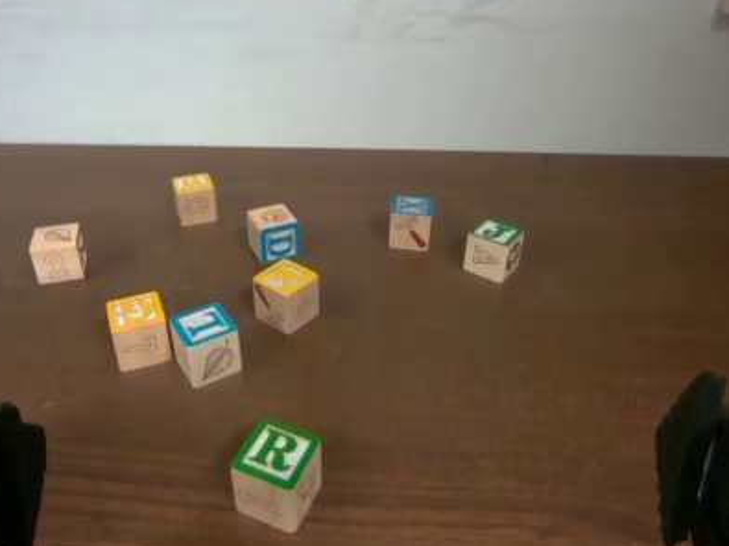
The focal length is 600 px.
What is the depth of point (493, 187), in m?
0.552
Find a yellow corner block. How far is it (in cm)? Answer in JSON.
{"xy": [135, 312], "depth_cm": 34.4}
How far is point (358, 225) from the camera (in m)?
0.490
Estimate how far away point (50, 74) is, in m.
0.600
